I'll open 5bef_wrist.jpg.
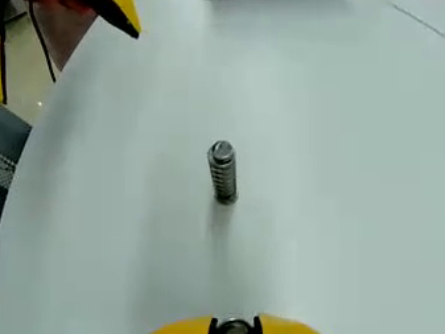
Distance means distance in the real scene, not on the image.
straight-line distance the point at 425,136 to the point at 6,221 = 409 mm
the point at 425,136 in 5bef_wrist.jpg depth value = 220 mm
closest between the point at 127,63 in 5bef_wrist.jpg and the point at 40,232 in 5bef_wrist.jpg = The point at 40,232 in 5bef_wrist.jpg
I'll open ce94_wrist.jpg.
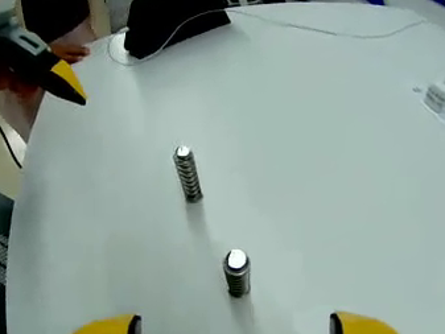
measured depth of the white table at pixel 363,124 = 305 mm
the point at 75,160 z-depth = 301 mm
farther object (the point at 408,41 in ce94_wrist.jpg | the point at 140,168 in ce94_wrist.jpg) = The point at 408,41 in ce94_wrist.jpg
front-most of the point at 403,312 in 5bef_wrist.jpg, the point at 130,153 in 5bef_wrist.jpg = The point at 403,312 in 5bef_wrist.jpg
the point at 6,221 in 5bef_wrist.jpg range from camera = 197 mm
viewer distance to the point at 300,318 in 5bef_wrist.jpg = 152 mm
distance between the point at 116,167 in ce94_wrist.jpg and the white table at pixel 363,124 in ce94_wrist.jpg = 290 mm
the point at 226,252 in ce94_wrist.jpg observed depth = 213 mm
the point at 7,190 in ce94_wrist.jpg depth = 1354 mm
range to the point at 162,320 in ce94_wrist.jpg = 179 mm
